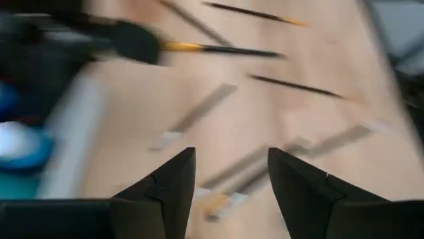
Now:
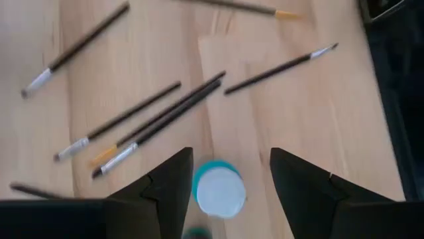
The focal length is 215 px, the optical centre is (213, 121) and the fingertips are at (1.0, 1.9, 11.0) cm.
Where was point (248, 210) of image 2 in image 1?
out of view
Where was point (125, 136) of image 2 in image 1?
[231, 188]
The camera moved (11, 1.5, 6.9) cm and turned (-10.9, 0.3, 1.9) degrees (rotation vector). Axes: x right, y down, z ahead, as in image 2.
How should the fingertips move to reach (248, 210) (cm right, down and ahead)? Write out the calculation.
In image 1: out of view, so can't triangulate
Depth by eye ≈ 21.3 cm
Right of the camera = (x − centre x) × depth / focal length = (248 − 213) × 21.3 / 215 = 3.5 cm
Down from the camera = (y − centre y) × depth / focal length = (210 − 121) × 21.3 / 215 = 8.8 cm
From the fingertips = (right, down, depth) − fingertips = (3.5, 8.8, 21.3) − (1.0, 1.9, 11.0) = (2.5, 6.9, 10.3) cm
Between the fingers? no
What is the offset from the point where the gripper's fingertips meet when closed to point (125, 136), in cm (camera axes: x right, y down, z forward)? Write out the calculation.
In image 1: (231, 188)
Lens distortion: small
With the camera's turn undone = (231, 188) rotated by (10.9, -0.3, -1.9) degrees = (231, 145)
Disparity in x = 231 − 125 = 106 px
Pixels from centre = 231 − 213 = 18 px
Depth = (focal length × move right − pixels from centre × move ahead) / disparity = (215 × 11 − 18 × 6.9) / 106 = (2365 − 124.2) / 106 = 2240.8 / 106 = 21.1 cm
Right of the camera = (x − centre x) × depth / focal length = (125 − 213) × 21.1 / 215 = -8.6 cm
Down from the camera = (y − centre y) × depth / focal length = (136 − 121) × 21.1 / 215 = 1.5 cm
From the fingertips = (right, down, depth) − fingertips = (-8.6, 1.5, 21.1) − (1.0, 1.9, 11.0) = (-9.6, -0.4, 10.1) cm
Between the fingers? no
